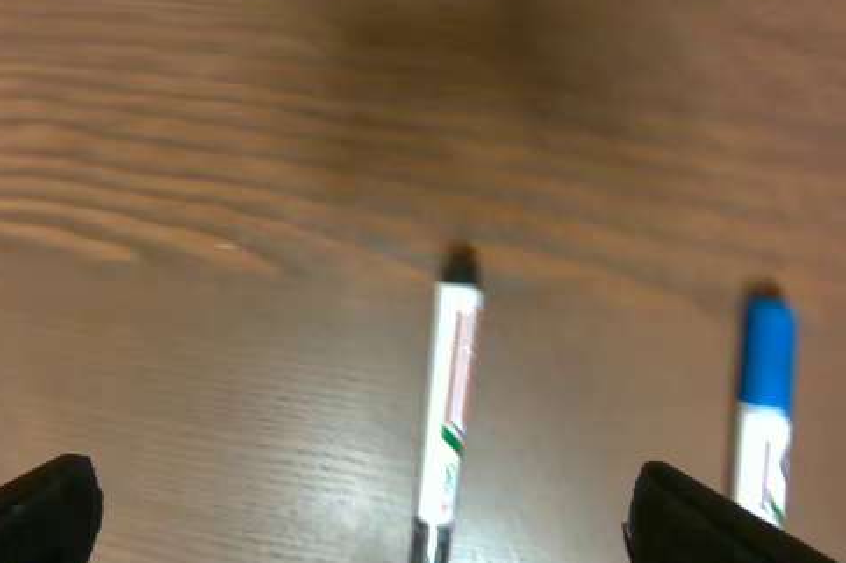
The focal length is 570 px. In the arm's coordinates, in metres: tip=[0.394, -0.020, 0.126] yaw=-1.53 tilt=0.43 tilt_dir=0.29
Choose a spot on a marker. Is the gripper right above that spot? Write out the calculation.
Marker: pixel (766, 393)
Where the gripper would land: (393, 358)
Offset right in the image: about 0.134 m
Offset up in the image: about -0.006 m
Image right, in the arm's axes = (cos(yaw), sin(yaw)) = (cos(-1.53), sin(-1.53)) = (0.041, -0.999)
Image up, in the arm's axes = (-sin(yaw), cos(yaw)) = (0.999, 0.041)
Move = offset right * image right + offset up * image up = 0.134 * (0.041, -0.999) + (-0.006) * (0.999, 0.041) = (0.000, -0.134) m
Target = tip + move = (0.394, -0.020) + (0.000, -0.134) = (0.394, -0.154) m
Length of the move = sqrt(0.000^2 + (-0.134)^2) = 0.134 m
Lined up (within 0.02 m)? 0.134 >= 0.02, so no
